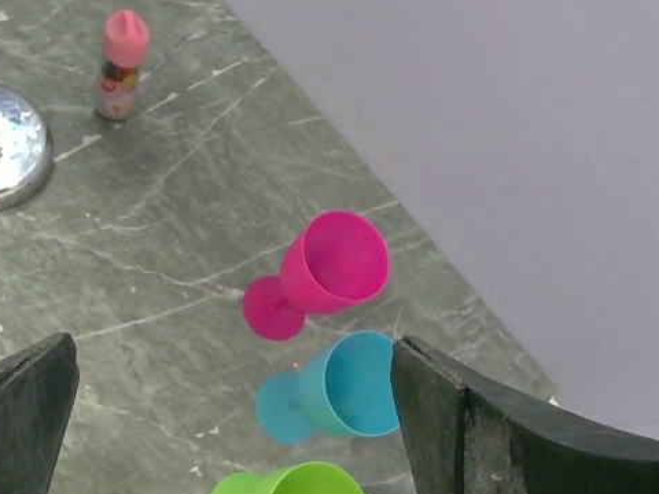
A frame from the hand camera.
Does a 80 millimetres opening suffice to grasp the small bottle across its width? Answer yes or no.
Yes.
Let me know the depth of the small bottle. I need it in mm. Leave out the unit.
499
